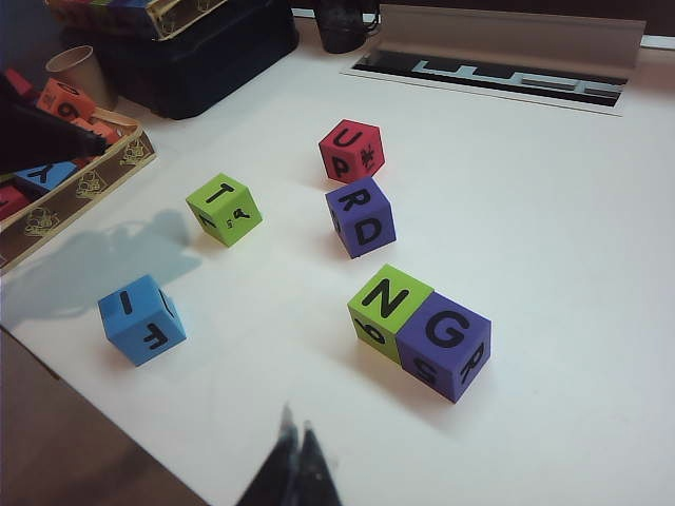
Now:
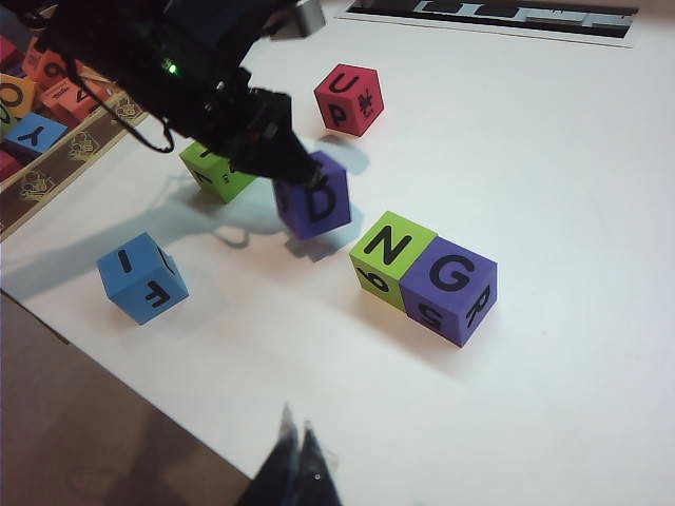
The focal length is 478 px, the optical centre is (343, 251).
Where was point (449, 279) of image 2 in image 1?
[444, 335]
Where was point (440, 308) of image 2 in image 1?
[435, 364]
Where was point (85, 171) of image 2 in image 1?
[91, 209]
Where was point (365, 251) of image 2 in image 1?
[363, 303]
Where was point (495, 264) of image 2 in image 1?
[489, 322]
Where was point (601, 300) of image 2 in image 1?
[592, 362]
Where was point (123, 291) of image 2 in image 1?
[123, 333]
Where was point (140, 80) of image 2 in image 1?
moved
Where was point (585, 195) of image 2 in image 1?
[577, 256]
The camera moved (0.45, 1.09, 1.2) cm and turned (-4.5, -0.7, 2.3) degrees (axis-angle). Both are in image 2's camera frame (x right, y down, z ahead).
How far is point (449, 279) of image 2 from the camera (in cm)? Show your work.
In image 1: (444, 335)
Lens distortion: small
Corrected for the turn = (444, 335) rotated by (4.5, 0.7, -2.3) degrees = (452, 293)
Parallax in y = 293 - 279 = 14 px
Pixels from centre = 293 - 251 = 42 px
Depth = (focal length · move down - pixels from centre · move ahead) / parallax = (478 · 1.09 - 42 · 1.2) / 14 = (521.02 - 50.4) / 14 = 470.62 / 14 = 33.6 cm
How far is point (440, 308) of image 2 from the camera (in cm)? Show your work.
In image 1: (435, 364)
Lens distortion: small
Corrected for the turn = (435, 364) rotated by (4.5, 0.7, -2.3) degrees = (443, 321)
Parallax in y = 321 - 308 = 13 px
Pixels from centre = 321 - 251 = 70 px
Depth = (focal length · move down - pixels from centre · move ahead) / parallax = (478 · 1.09 - 70 · 1.2) / 13 = (521.02 - 84) / 13 = 437.02 / 13 = 33.6 cm
